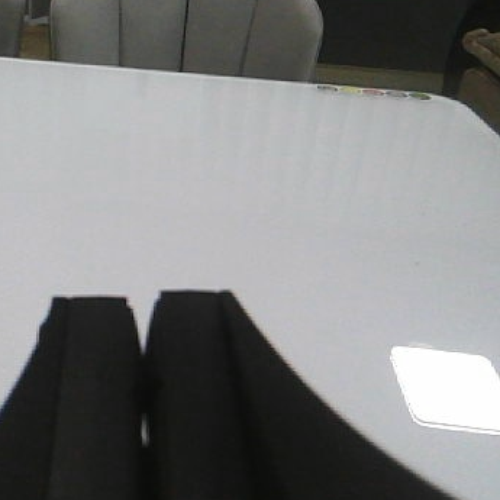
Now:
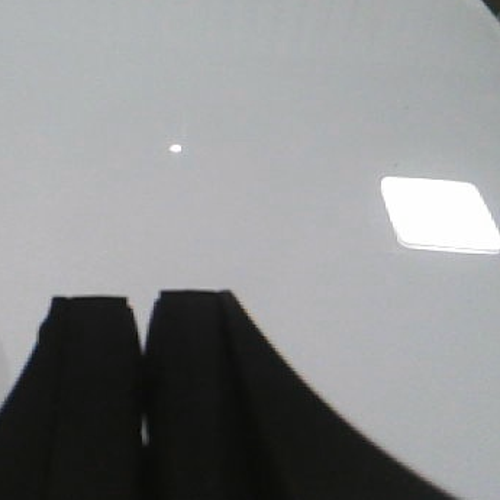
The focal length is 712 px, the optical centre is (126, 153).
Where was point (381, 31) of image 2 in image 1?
[391, 147]
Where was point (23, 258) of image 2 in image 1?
[22, 333]
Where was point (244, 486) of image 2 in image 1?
on the gripper
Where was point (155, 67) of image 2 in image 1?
[165, 167]
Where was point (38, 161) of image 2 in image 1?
[43, 244]
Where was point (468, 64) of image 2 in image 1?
[482, 179]
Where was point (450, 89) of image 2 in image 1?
[465, 199]
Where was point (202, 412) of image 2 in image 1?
on the gripper
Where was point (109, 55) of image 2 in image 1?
[119, 156]
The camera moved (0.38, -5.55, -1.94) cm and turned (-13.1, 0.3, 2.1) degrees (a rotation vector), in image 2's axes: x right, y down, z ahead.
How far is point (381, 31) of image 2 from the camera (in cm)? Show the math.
Same point in image 1: (391, 147)
Lens distortion: small
With the camera's turn undone = (391, 147) rotated by (13.1, -0.3, -2.1) degrees = (391, -29)
Parallax in y = -29 - 31 = -60 px
Pixels from centre = -29 - 153 = -182 px
Depth = (focal length × move down - pixels from centre × move ahead) / parallax = (712 × (-5.55) - (-182) × (-1.94)) / (-60) = (-3951.6 - 353.08) / (-60) = -4304.68 / (-60) = 71.7 cm
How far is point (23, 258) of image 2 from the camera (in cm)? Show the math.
Same point in image 1: (22, 333)
Lens distortion: small
With the camera's turn undone = (22, 333) rotated by (13.1, -0.3, -2.1) degrees = (25, 170)
Parallax in y = 170 - 258 = -88 px
Pixels from centre = 170 - 153 = 17 px
Depth = (focal length × move down - pixels from centre × move ahead) / parallax = (712 × (-5.55) - 17 × (-1.94)) / (-88) = (-3951.6 - (-32.98)) / (-88) = -3918.62 / (-88) = 44.5 cm
